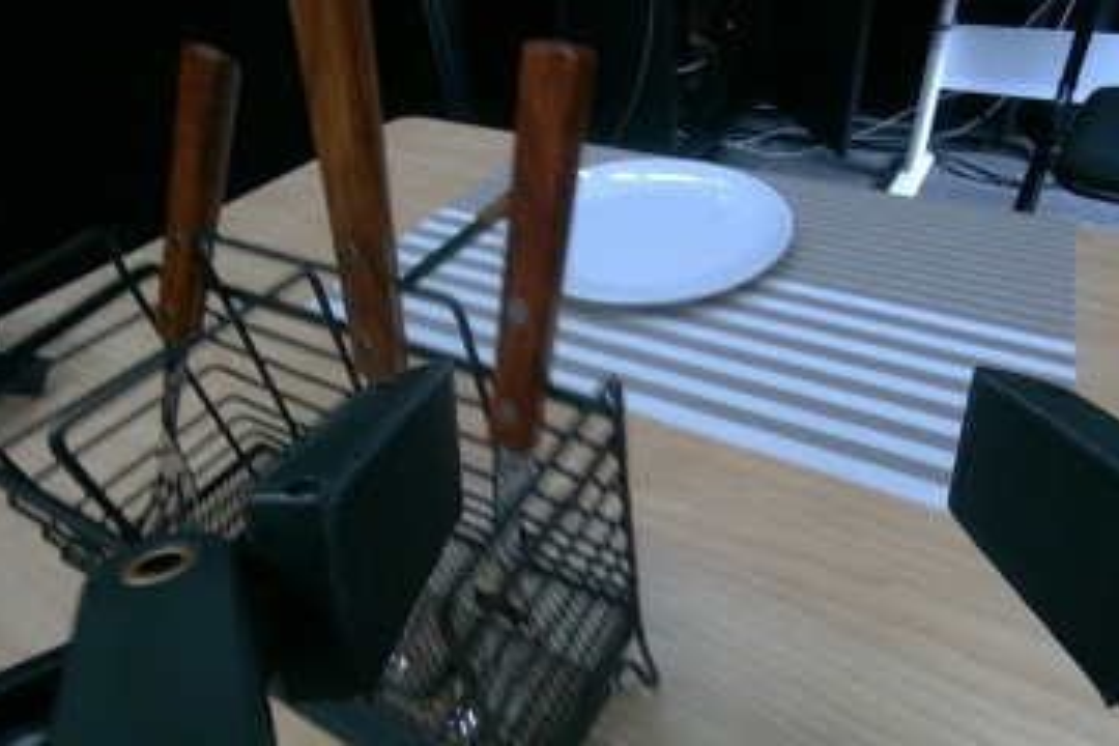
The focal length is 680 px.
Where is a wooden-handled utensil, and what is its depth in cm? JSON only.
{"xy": [362, 194], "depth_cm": 15.6}
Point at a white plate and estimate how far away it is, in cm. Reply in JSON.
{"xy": [679, 222], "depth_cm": 49.9}
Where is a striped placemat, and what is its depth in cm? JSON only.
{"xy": [812, 365], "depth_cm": 37.5}
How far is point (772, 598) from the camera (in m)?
0.271
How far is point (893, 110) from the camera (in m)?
1.992
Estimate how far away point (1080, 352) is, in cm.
37.2
